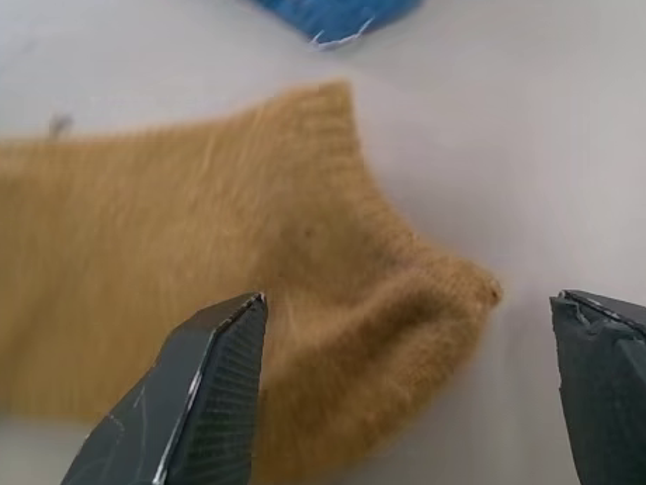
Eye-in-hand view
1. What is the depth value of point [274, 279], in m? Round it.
Roughly 0.11 m.
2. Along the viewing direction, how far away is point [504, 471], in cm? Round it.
Estimated at 10 cm.
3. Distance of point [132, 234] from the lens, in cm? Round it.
About 12 cm from the camera.
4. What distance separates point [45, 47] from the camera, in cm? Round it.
About 19 cm.
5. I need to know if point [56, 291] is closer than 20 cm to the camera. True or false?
True.
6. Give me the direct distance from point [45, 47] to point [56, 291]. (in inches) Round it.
Best guess: 4 in.
